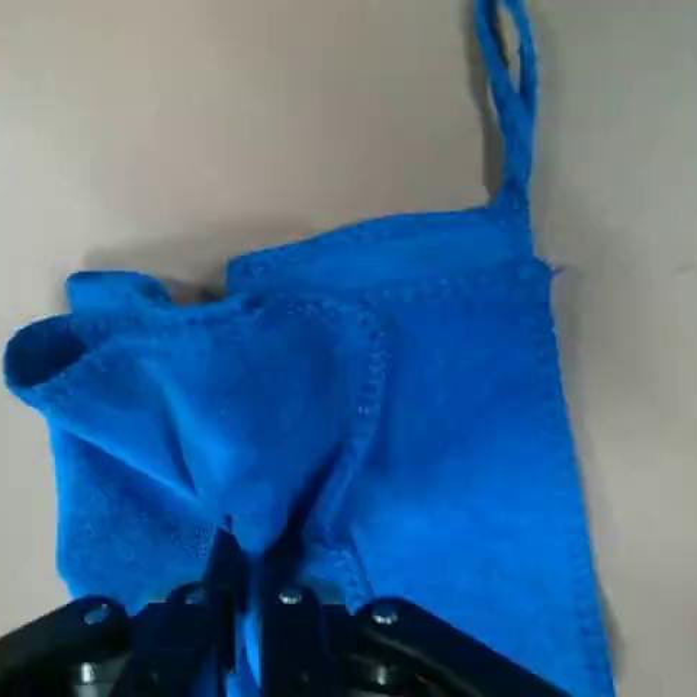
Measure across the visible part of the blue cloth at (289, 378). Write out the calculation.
True span ≈ 13.0 cm
Edge pixels: (38, 410), (555, 346)
Span in the image = √((555 − 38)² + (410 − 346)²) = 521 px
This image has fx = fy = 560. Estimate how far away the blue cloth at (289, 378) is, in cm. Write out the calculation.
Distance = focal length × true span ÷ span in the image = 560 × 13.0 ÷ 521 = 14.0 cm
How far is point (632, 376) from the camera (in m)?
0.133
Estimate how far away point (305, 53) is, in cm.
12.8
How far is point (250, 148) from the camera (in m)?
0.136
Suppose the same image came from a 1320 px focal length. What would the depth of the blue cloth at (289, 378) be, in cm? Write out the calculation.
Distance = focal length × true span ÷ span in the image = 1320 × 13.0 ÷ 521 = 32.9 cm
